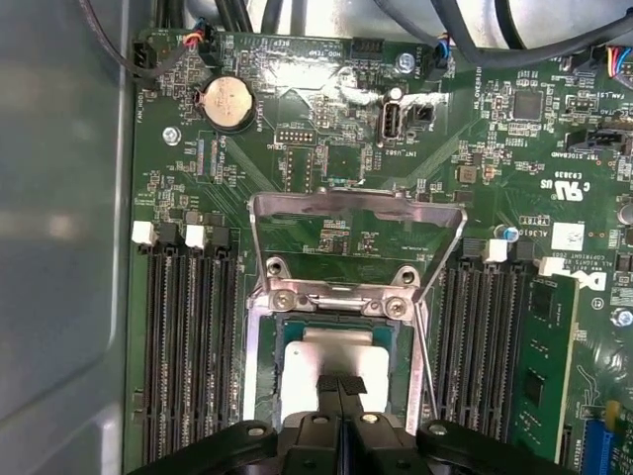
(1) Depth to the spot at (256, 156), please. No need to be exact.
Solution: About 165 millimeters.
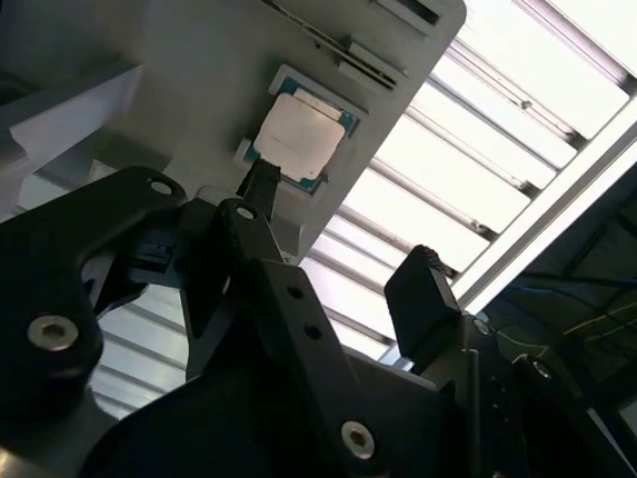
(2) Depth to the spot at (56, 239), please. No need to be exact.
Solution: About 77 millimeters.
